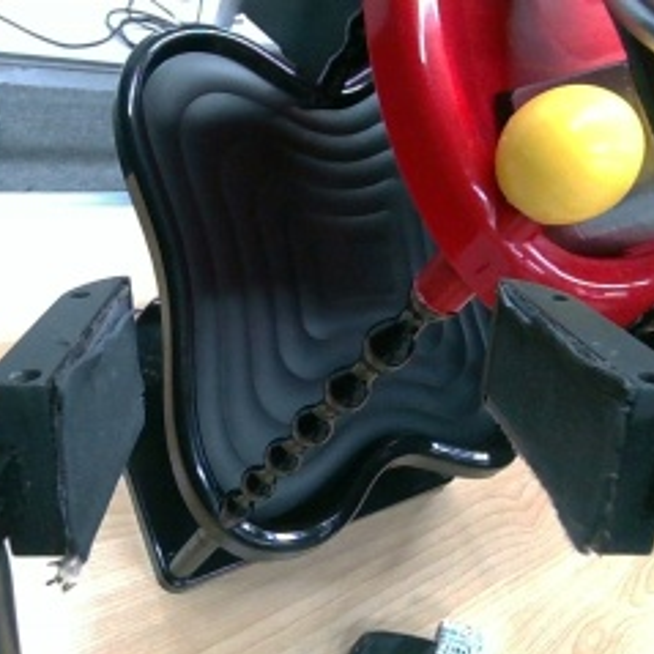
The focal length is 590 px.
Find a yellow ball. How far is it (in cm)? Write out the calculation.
Location: (567, 160)
Endpoints: (570, 86), (570, 223)
Size in pixels = 223 - 86 = 137 px
Physical size ≈ 3.0 cm
Depth = focal length * physical size / size in pixels = 590 * 3.0 / 137 = 12.9 cm
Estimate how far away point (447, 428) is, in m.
0.401
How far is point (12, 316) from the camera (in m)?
0.435
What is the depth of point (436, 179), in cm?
15.1
